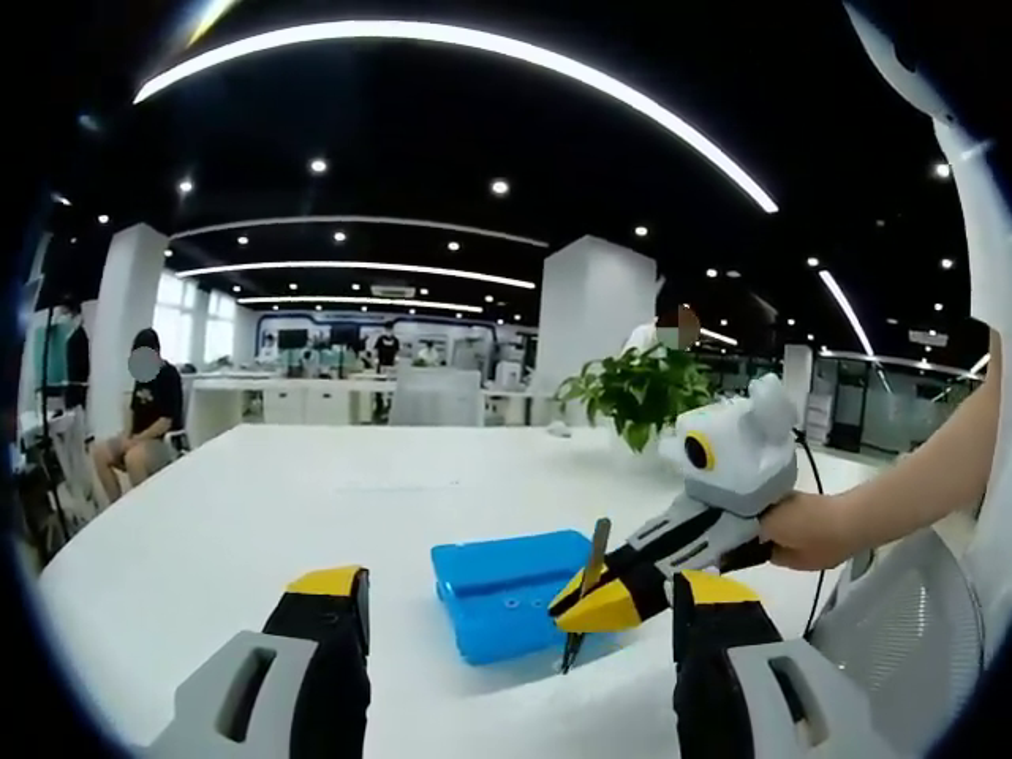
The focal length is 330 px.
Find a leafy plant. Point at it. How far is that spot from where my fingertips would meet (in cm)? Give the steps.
Where the fingertips would meet: pixel (533, 567), depth ≈ 11.6 cm
Leafy plant: pixel (641, 388), depth ≈ 71.9 cm
Ahead = object depth - fingertip depth = 71.9 - 11.6 = 60.3 cm
Right of the fingertips ≈ 26.0 cm
Down from the fingertips ≈ -11.1 cm
Straight-line distance = √(ahead² + right² + down²) = √(60.3² + 26.0² + (-11.1)²) = 66.6 cm
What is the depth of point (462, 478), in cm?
66.7
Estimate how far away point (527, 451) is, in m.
0.94
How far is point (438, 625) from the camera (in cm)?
25.1
